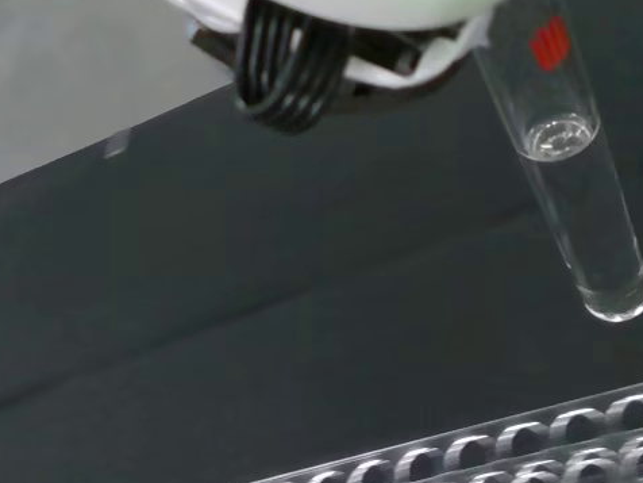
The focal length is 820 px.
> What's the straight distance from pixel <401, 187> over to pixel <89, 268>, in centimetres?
~28.6 cm
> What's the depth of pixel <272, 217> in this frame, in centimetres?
It's about 65.9 cm away.
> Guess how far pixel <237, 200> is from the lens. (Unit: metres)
Around 0.694 m.
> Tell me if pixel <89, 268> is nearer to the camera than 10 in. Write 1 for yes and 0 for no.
0
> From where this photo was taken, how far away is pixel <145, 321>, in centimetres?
Somewhere near 63.6 cm.
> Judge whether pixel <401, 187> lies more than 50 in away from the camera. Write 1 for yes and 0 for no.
0
